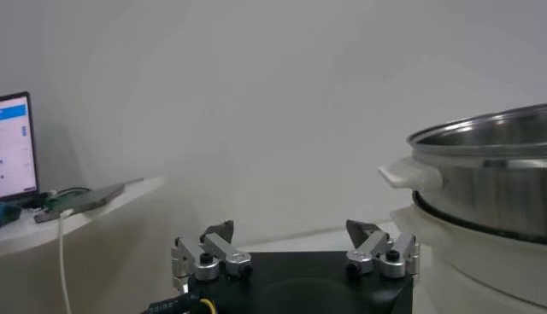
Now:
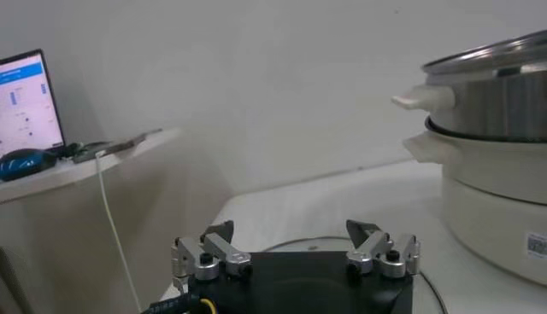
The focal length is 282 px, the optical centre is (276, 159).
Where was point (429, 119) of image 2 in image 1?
[417, 192]
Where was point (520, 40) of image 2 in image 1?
[502, 115]
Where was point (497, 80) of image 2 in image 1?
[484, 170]
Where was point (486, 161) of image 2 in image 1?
[478, 251]
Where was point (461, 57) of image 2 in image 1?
[446, 128]
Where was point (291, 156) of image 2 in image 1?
[277, 210]
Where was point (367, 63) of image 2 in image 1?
[356, 121]
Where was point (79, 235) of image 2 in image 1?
[42, 286]
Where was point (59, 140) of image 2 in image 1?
[32, 184]
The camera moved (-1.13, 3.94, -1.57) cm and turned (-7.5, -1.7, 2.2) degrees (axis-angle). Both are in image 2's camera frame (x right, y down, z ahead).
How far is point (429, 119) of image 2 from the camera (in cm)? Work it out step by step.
Same point in image 1: (417, 192)
Lens distortion: small
Without the rotation = (417, 192) rotated by (7.5, 1.7, -2.2) degrees = (427, 150)
Shift in y = 150 - 119 = 31 px
Pixels from centre = 150 - 159 = -9 px
Depth = (focal length · move down - pixels from centre · move ahead) / shift = (282 · 3.94 - (-9) · (-1.57)) / 31 = (1111.08 - 14.13) / 31 = 1096.95 / 31 = 35.4 cm
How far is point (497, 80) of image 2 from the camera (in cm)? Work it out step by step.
Same point in image 1: (484, 170)
Lens distortion: small
Without the rotation = (484, 170) rotated by (7.5, 1.7, -2.2) degrees = (498, 124)
Shift in y = 124 - 80 = 44 px
Pixels from centre = 124 - 159 = -35 px
Depth = (focal length · move down - pixels from centre · move ahead) / shift = (282 · 3.94 - (-35) · (-1.57)) / 44 = (1111.08 - 54.95) / 44 = 1056.13 / 44 = 24.0 cm
